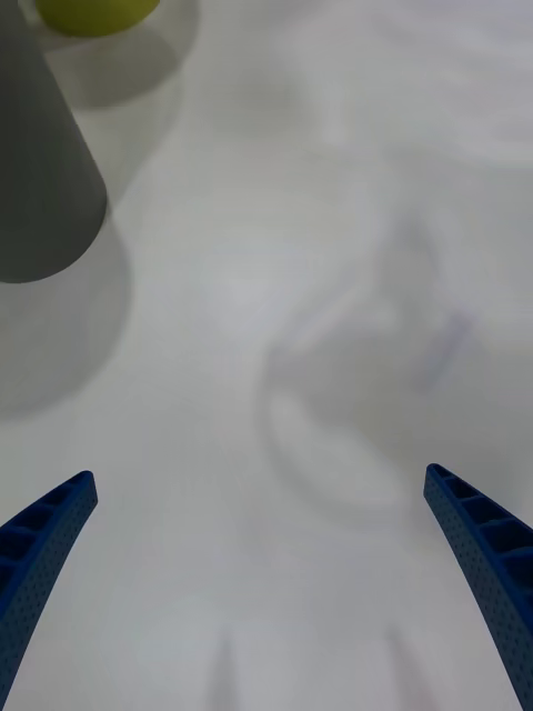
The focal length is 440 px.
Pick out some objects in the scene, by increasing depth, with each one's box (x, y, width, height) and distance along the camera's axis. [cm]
1. dark gray cylinder: [0, 0, 107, 282], 33.6 cm
2. yellow-green round object: [37, 0, 122, 37], 45.5 cm

